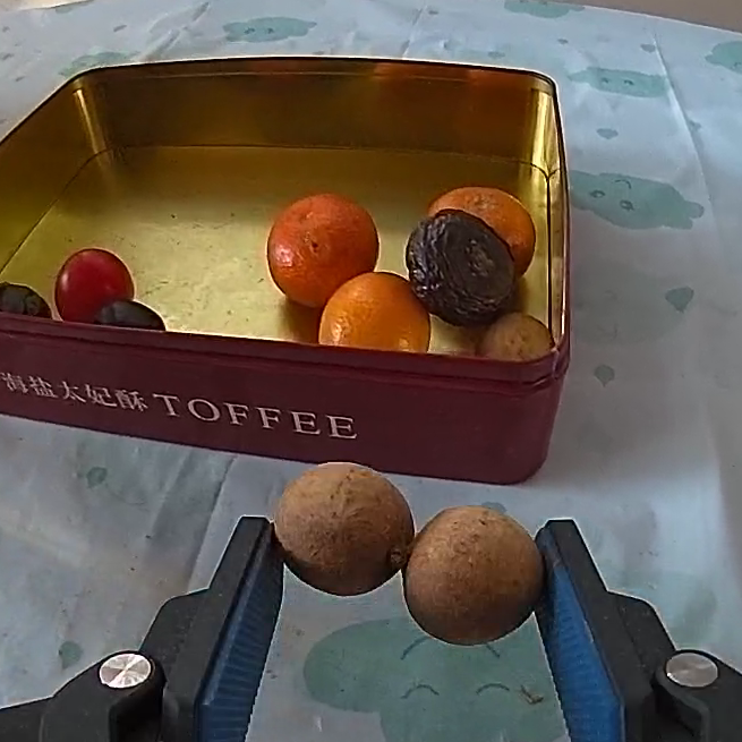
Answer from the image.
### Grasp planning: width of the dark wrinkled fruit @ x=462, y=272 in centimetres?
3.8

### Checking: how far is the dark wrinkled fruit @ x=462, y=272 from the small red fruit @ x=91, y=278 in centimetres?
13.2

